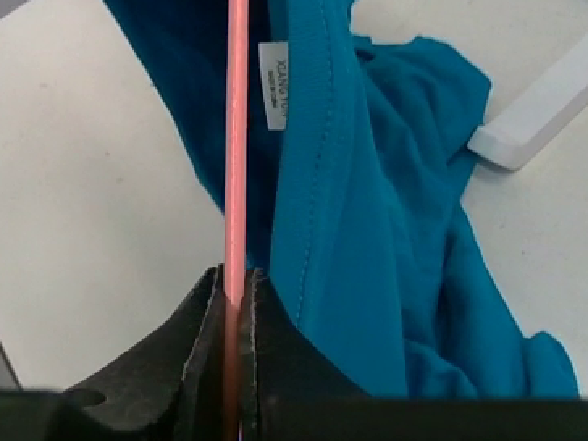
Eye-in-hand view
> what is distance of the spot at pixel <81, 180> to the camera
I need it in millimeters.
Around 501 mm.
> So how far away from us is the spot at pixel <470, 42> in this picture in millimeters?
Around 489 mm.
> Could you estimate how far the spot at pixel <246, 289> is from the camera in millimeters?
Around 126 mm.
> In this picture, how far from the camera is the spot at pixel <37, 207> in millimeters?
Around 494 mm.
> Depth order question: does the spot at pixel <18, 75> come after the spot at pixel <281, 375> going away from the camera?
Yes.
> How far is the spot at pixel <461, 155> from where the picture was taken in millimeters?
Around 410 mm.
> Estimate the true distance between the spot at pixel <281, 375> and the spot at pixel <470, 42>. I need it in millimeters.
Around 454 mm.
